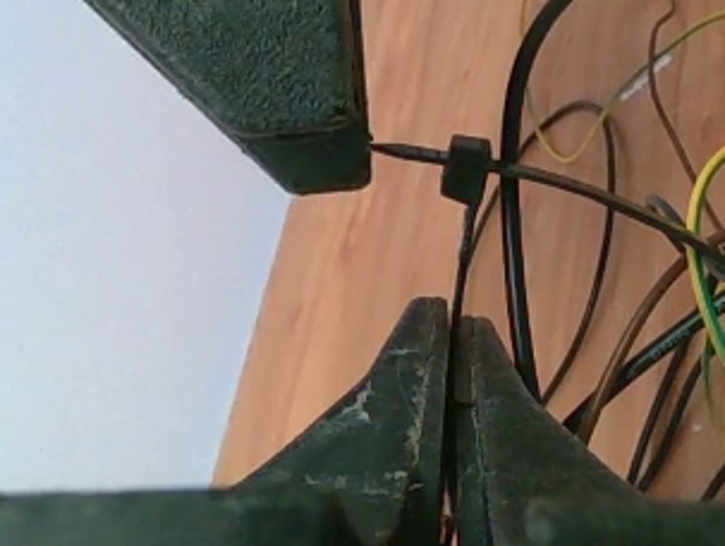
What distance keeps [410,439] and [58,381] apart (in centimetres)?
58.0

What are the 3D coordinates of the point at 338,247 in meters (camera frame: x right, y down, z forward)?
(-0.013, -0.015, 0.561)

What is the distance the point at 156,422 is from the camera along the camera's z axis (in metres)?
0.653

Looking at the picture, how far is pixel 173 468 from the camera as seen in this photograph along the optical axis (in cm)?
65.0

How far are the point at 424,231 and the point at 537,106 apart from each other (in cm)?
9.1

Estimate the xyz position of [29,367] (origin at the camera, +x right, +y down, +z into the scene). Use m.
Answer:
(-0.213, 0.060, 0.629)

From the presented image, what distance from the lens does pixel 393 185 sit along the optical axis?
20.09 inches

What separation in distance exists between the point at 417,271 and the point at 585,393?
0.162 metres

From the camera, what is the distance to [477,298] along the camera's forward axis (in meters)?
0.377

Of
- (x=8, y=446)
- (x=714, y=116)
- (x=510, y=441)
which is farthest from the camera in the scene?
(x=8, y=446)

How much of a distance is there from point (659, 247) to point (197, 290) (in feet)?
1.497

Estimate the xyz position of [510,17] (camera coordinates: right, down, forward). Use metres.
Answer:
(0.072, -0.124, 0.444)

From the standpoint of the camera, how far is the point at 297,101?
3.60 inches

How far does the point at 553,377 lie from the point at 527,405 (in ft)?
0.703

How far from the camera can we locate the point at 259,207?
2.361 ft

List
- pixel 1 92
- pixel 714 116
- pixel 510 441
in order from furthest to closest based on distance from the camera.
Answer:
pixel 1 92 > pixel 714 116 > pixel 510 441

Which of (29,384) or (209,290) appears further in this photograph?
(209,290)

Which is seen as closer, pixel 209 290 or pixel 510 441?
pixel 510 441

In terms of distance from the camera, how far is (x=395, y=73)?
0.575 metres

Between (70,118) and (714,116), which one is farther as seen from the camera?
(70,118)

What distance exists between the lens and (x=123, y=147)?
68.8cm

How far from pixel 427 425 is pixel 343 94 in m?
0.034

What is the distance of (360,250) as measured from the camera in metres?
0.523
